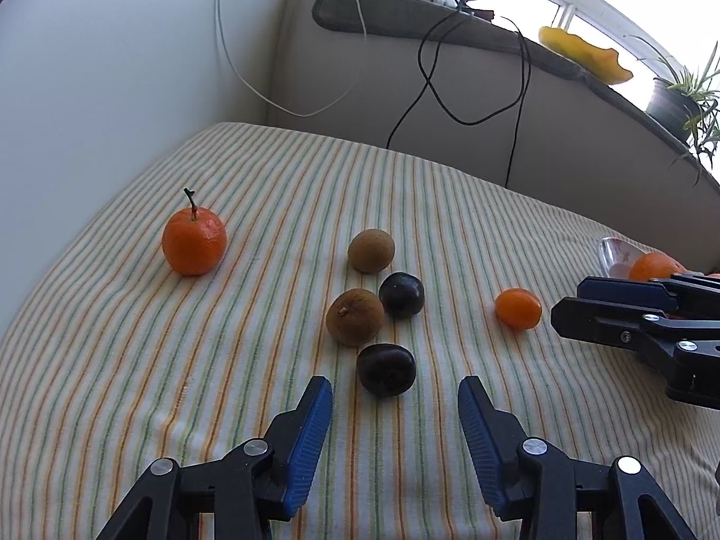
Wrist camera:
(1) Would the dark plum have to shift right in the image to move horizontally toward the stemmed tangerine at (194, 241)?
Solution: no
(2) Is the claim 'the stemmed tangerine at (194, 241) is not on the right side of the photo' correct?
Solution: yes
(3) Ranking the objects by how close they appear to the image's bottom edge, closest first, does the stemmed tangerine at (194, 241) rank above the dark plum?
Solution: no
